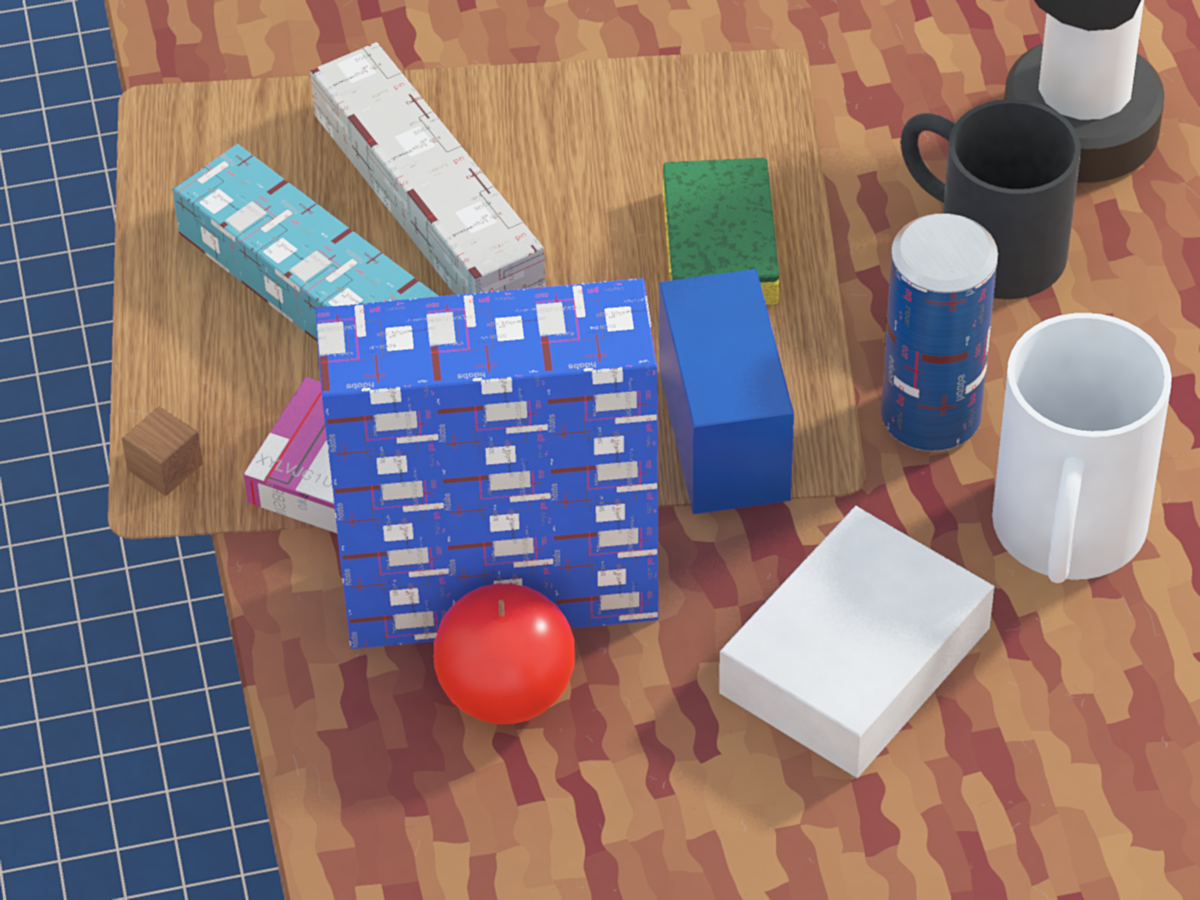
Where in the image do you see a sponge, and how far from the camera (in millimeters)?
(721, 220), 2015 millimeters

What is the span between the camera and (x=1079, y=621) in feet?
6.140

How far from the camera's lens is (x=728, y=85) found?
6.943 feet

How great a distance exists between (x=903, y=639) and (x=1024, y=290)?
0.891ft

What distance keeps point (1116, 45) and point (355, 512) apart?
0.522 m

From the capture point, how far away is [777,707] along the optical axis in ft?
5.964

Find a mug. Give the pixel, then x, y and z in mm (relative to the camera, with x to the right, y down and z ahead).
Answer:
[1072,475], at (231, 12, 1804)

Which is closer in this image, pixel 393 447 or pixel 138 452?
pixel 393 447

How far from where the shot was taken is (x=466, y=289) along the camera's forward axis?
1995 mm

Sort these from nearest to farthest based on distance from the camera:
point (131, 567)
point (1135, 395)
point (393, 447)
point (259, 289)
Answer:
1. point (393, 447)
2. point (1135, 395)
3. point (259, 289)
4. point (131, 567)

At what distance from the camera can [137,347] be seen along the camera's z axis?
1996 mm

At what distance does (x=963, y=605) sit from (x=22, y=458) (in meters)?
1.315

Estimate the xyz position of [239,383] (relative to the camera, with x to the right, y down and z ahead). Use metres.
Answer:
(-0.193, -0.036, 1.979)

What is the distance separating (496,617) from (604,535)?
0.068m

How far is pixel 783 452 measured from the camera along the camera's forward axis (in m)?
1.889

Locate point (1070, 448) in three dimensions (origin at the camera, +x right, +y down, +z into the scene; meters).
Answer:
(0.231, -0.001, 1.810)

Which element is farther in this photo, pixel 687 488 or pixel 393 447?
pixel 687 488

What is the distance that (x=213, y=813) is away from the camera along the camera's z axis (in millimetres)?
2755

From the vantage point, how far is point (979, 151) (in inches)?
79.23
